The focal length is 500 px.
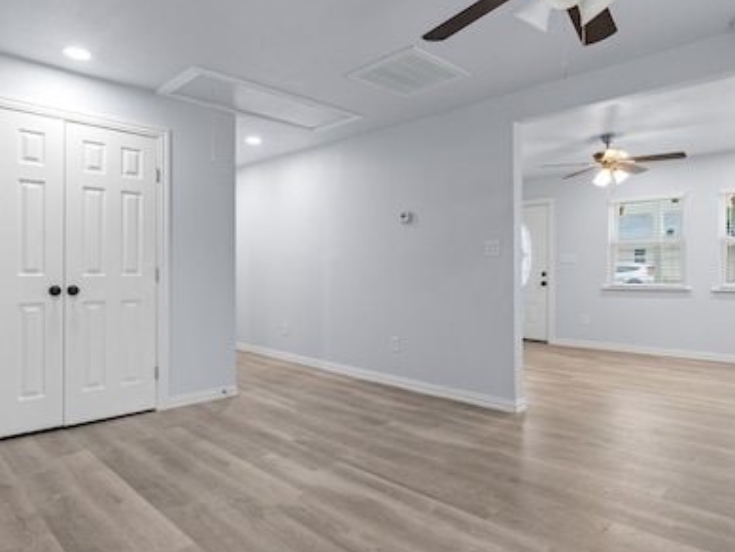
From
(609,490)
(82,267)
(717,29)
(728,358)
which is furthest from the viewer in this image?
(728,358)

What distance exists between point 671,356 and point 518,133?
14.0 feet

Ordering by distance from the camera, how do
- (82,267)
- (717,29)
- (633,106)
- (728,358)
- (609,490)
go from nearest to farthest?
(609,490)
(717,29)
(82,267)
(633,106)
(728,358)

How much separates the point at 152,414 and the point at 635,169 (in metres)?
5.46

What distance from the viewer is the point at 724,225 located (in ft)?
20.6

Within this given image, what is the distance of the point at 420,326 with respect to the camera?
4738mm

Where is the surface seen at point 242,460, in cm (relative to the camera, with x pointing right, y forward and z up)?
(-75, 296, -111)

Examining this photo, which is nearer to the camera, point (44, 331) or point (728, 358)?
point (44, 331)

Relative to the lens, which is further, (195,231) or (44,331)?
(195,231)

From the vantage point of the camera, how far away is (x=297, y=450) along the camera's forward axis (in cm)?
313

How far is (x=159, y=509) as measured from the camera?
7.66 ft

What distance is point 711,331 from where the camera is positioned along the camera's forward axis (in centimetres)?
633

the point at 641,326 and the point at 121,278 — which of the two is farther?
the point at 641,326

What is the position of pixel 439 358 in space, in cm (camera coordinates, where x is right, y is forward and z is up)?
(66, 458, -76)

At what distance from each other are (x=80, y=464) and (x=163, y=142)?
248 centimetres

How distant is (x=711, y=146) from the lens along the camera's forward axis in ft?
19.6

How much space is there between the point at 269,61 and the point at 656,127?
3967 mm

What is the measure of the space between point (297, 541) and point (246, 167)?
546 centimetres

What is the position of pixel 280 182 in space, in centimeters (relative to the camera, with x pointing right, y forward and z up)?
(-109, 624, 116)

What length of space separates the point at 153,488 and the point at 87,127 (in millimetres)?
2647

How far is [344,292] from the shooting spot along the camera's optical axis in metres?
5.46

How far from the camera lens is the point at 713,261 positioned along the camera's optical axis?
20.8ft

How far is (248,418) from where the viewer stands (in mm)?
3782
